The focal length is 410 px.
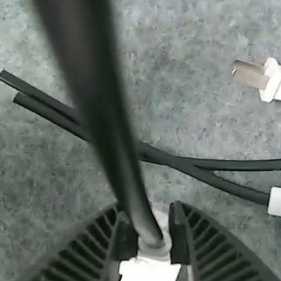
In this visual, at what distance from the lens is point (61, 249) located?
0.331 feet

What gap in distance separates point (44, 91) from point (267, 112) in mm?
112

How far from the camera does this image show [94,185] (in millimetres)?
195

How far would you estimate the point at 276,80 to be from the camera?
173mm

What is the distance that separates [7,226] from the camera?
0.198m

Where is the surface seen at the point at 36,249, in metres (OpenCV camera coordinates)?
(-0.048, 0.050, 0.192)

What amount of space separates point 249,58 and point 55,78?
0.098 m

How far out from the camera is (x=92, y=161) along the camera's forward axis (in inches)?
7.79

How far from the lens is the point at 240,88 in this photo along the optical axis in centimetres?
19.1

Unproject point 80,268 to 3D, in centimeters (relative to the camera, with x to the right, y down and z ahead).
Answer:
(-1.4, 3.0, 9.7)

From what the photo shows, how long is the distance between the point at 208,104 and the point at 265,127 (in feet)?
0.094

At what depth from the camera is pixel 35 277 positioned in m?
0.092

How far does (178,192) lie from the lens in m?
0.186

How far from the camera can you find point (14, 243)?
0.195 m

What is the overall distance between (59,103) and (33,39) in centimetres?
4.1

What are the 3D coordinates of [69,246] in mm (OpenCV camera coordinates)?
(-18, 26, 103)

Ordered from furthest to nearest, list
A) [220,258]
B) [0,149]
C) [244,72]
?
[0,149] > [244,72] > [220,258]

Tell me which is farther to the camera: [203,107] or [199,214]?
[203,107]

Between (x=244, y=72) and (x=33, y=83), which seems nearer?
(x=244, y=72)

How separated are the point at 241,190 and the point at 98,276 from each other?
0.321 feet

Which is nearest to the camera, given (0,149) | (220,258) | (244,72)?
(220,258)

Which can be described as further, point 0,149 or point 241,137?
point 0,149

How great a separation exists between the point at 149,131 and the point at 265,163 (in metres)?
0.056
